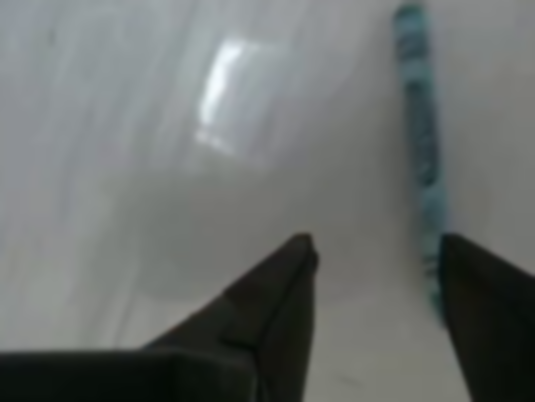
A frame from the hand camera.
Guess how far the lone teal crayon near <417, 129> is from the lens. 4.9 in
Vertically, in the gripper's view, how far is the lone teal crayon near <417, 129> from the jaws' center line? 1.0 in up
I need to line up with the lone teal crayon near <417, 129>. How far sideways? 0.5 in to the right
